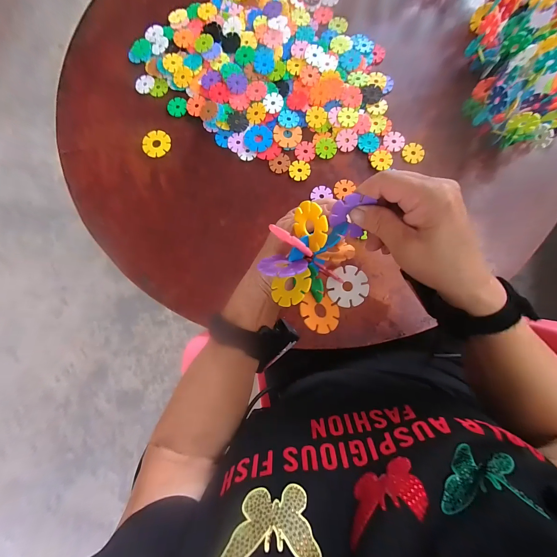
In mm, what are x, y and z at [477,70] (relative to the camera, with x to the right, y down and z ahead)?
(305, -318, 390)

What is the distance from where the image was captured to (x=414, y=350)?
0.354 meters

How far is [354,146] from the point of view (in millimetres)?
383

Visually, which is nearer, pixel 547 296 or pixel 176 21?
pixel 176 21

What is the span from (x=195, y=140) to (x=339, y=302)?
1.101ft

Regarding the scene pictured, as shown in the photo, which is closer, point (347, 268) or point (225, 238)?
point (347, 268)

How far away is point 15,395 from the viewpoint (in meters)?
0.900

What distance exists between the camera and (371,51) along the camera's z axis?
0.397m

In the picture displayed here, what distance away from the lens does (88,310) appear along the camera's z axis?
898 mm

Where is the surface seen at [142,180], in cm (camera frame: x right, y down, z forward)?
(-20.6, -14.8, 38.4)

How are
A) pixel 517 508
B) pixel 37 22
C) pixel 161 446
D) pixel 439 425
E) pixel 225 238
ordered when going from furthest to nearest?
pixel 37 22 > pixel 225 238 > pixel 161 446 > pixel 439 425 > pixel 517 508

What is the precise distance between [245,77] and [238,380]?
43.6 centimetres

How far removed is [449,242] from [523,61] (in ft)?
1.148

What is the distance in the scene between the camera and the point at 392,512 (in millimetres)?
143

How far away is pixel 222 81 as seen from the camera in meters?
0.391

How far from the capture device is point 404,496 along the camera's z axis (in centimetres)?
14.6

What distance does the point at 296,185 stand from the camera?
0.382m

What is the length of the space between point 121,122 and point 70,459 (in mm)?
1039

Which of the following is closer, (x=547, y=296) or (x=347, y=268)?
(x=347, y=268)

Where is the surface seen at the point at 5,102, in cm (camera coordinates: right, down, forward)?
(-110.5, -71.0, 102.7)

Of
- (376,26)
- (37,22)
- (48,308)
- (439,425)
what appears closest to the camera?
(439,425)

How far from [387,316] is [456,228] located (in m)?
0.196
